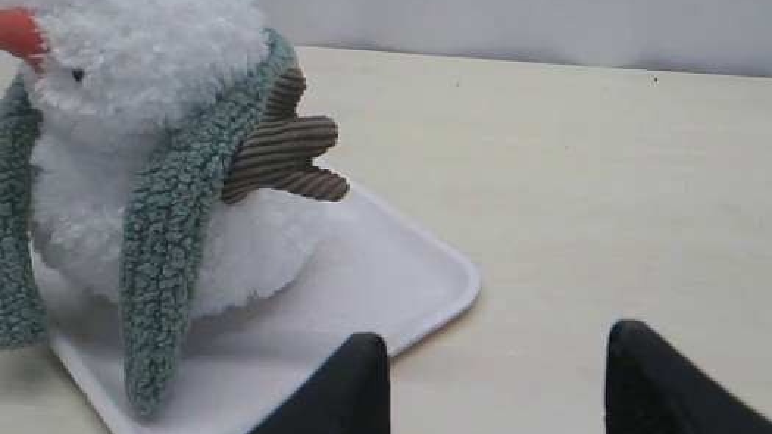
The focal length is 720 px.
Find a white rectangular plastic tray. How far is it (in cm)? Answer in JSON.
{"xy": [380, 277], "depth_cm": 41.9}
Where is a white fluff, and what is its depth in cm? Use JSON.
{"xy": [141, 5], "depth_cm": 28.7}
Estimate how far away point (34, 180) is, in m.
0.33
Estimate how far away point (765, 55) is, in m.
0.70
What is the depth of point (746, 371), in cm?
37.7
